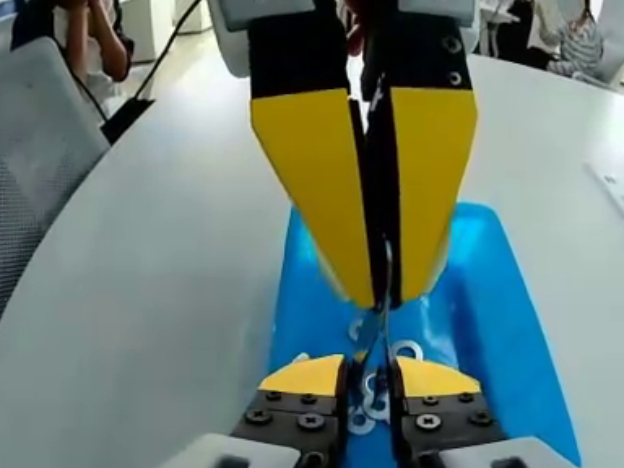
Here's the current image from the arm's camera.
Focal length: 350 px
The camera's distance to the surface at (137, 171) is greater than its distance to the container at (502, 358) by 149 mm.
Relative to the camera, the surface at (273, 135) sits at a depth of 69 mm.
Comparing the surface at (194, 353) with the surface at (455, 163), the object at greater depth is the surface at (194, 353).
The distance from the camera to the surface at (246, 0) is 70 mm.
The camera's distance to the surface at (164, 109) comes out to 394 mm.
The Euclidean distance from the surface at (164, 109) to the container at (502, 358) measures 439 mm.
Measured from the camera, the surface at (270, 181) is 290 mm away.
